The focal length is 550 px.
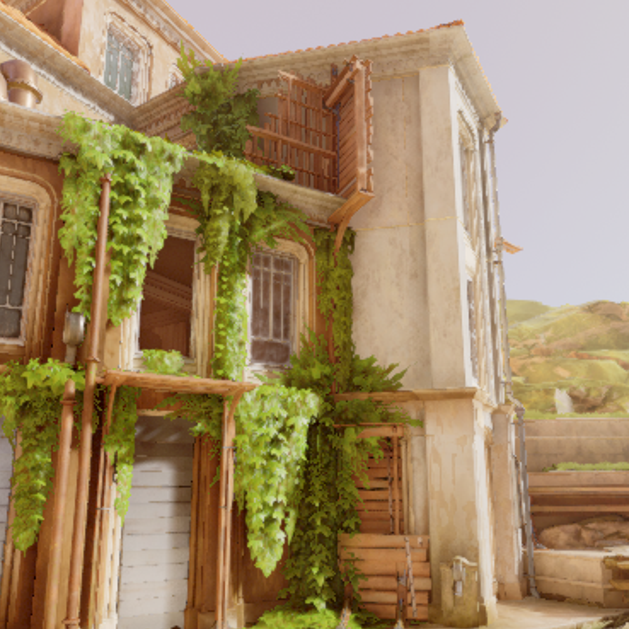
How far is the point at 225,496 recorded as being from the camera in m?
9.99

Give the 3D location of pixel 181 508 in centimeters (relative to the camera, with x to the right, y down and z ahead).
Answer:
(-248, 365, 992)

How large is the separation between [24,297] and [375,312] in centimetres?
688

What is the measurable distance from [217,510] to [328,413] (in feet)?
9.84

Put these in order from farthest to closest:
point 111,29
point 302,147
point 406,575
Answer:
point 111,29
point 302,147
point 406,575

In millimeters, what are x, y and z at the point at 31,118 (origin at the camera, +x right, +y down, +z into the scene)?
(-4880, -3322, 10152)

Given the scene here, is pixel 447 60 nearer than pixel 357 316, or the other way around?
pixel 357 316

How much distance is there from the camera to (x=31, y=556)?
27.8 feet

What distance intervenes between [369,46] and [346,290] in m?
5.89

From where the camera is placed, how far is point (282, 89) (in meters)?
13.4

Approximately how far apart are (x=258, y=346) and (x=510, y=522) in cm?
975

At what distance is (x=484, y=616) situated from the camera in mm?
9497

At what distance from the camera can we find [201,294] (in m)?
11.3

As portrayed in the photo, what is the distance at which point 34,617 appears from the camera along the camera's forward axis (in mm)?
8052

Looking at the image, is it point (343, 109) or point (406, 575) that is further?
point (343, 109)

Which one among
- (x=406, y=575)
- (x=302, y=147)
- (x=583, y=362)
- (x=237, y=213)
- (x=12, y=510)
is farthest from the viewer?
(x=583, y=362)

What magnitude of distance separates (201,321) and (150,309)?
26.0 ft

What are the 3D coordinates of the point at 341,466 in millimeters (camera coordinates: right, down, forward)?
(583, 3197, 11093)

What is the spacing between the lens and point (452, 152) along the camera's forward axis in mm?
12776

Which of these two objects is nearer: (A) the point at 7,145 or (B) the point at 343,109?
(A) the point at 7,145

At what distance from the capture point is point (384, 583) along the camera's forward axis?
33.3ft

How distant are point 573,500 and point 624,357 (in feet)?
41.9

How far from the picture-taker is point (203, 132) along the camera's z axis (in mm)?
14293
